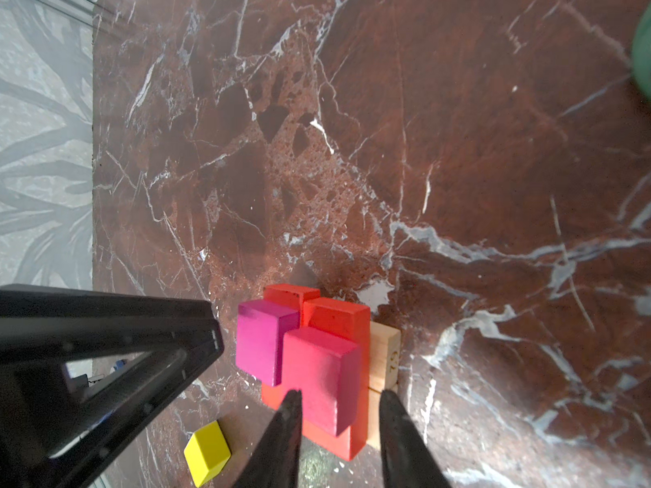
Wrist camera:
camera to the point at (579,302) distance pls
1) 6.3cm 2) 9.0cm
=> 2) 9.0cm
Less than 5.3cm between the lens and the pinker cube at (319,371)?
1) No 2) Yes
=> 1) No
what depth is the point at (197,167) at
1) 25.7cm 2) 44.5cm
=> 1) 25.7cm
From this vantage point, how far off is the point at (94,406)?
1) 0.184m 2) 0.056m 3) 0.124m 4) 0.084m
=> 3) 0.124m
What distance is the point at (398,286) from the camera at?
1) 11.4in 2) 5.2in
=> 2) 5.2in
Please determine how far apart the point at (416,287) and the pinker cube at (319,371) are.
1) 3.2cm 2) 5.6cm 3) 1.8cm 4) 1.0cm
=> 2) 5.6cm
